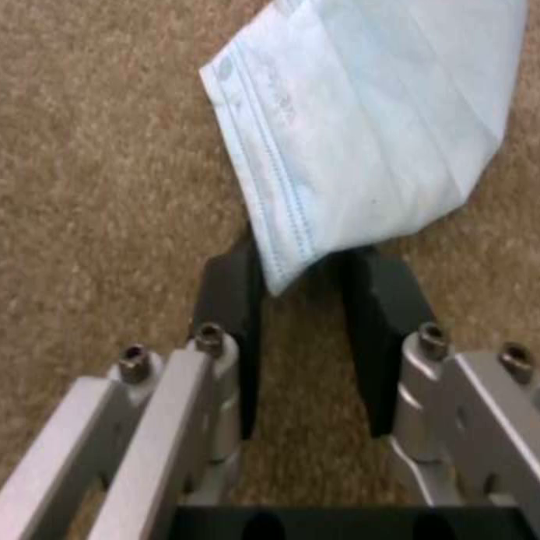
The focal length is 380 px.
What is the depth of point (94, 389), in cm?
6.9
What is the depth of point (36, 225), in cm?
12.5
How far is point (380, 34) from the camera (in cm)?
12.4
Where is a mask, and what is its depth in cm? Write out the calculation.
Position in the image: (378, 128)
Edge pixels: (229, 155), (518, 62)
Apparent span = √((518 - 229)² + (155 - 62)²) = 304 px
True span ≈ 9.8 cm
Distance from the camera = focal length × true span / apparent span = 380 × 9.8 / 304 = 12.3 cm
